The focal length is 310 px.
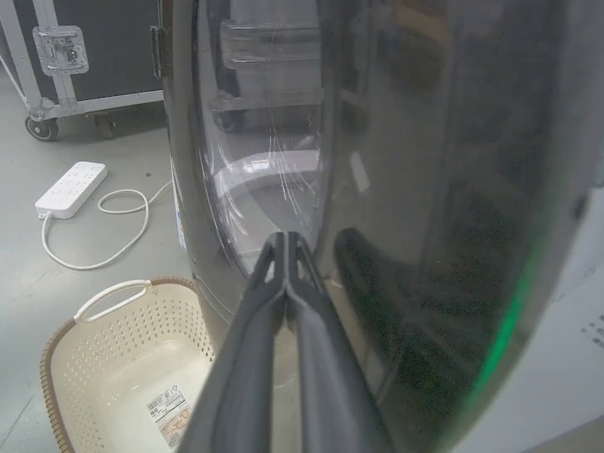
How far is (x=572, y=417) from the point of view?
7.72 inches

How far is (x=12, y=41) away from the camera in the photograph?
70.3 cm

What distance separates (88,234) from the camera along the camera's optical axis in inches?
28.57

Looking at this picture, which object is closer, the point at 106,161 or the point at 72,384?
the point at 72,384

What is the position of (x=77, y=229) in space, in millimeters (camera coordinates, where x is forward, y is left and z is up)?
(732, 572, -9)

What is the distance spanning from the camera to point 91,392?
1.484 feet

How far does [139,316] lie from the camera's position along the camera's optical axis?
499 mm

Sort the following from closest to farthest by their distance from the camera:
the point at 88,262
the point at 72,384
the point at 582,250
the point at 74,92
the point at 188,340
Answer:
the point at 582,250, the point at 72,384, the point at 188,340, the point at 88,262, the point at 74,92

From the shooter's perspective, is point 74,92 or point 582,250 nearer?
point 582,250

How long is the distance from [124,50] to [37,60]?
0.24 m

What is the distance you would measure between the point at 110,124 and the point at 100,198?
14.87 inches

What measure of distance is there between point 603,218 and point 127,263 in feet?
2.53

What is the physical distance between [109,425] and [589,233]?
0.61 meters

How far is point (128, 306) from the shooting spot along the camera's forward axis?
472 mm

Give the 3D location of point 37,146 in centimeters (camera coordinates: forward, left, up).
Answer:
(97.4, 91.8, 27.9)

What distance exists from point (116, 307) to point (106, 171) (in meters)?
0.64

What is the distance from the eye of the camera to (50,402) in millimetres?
332

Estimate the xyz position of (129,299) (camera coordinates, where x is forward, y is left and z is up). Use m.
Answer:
(0.472, 0.277, -0.118)

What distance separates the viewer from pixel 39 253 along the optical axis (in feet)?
2.15

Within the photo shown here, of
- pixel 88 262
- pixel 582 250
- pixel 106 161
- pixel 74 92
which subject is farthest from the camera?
pixel 106 161

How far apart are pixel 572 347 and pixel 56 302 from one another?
2.529 ft

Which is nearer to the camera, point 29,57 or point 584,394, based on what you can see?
point 584,394

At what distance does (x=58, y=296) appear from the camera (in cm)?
59.0
